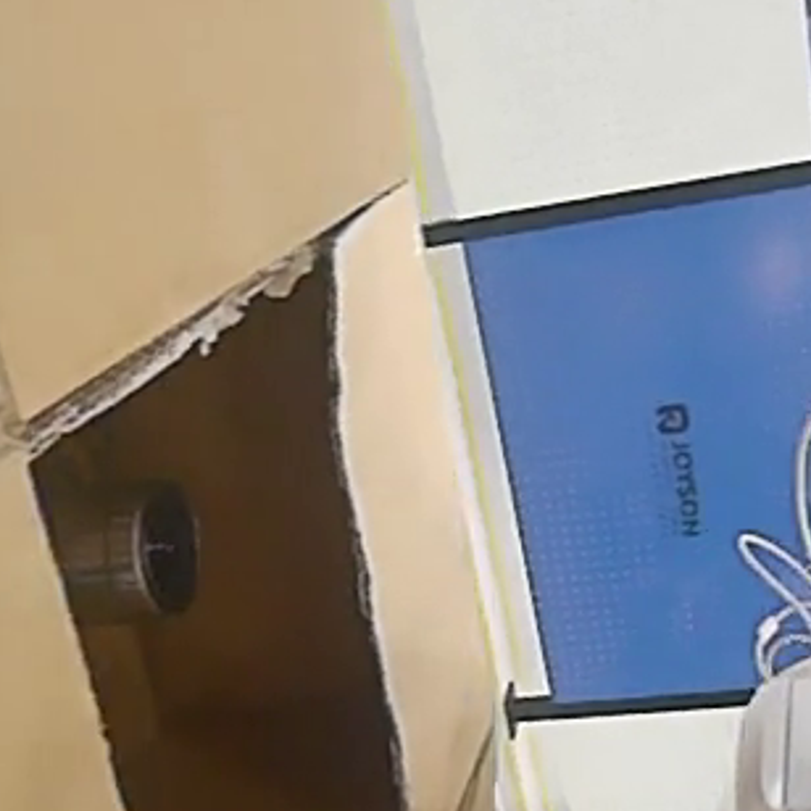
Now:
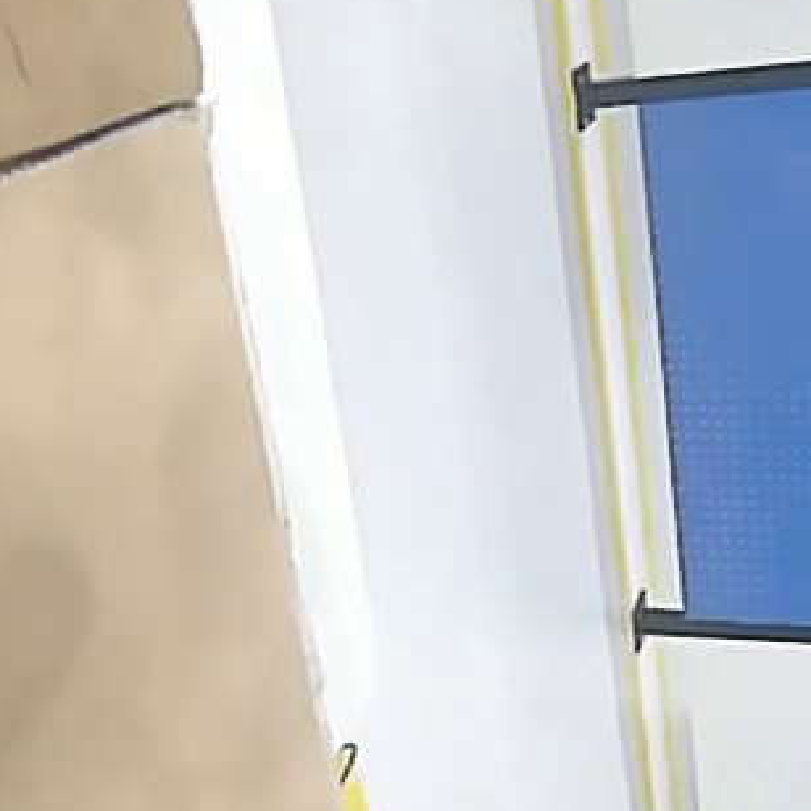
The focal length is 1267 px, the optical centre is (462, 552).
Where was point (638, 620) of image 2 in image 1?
[510, 709]
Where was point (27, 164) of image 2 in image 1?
[362, 207]
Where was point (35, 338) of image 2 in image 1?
[367, 271]
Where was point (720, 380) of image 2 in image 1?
[561, 478]
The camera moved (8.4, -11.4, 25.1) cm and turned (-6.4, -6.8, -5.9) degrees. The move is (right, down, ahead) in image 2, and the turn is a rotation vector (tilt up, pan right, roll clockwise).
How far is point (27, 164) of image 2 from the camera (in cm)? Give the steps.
Match in image 1: (362, 207)
Lens distortion: small
Without the rotation = (362, 207) rotated by (6.4, 6.8, 5.9) degrees = (556, 49)
Parallax in x = 556 - 27 = 529 px
Pixels from centre = 556 - 462 = 94 px
Depth = (focal length × move right - pixels from centre × move ahead) / parallax = (1267 × 8.4 - 94 × 25.1) / 529 = (10642.8 - 2359.4) / 529 = 8283.4 / 529 = 15.7 cm
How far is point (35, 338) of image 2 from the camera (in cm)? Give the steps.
Match in image 1: (367, 271)
Lens distortion: small
Without the rotation = (367, 271) rotated by (6.4, 6.8, 5.9) degrees = (555, 118)
Parallax in x = 555 - 35 = 520 px
Pixels from centre = 555 - 462 = 93 px
Depth = (focal length × move right - pixels from centre × move ahead) / parallax = (1267 × 8.4 - 93 × 25.1) / 520 = (10642.8 - 2334.3) / 520 = 8308.5 / 520 = 16.0 cm
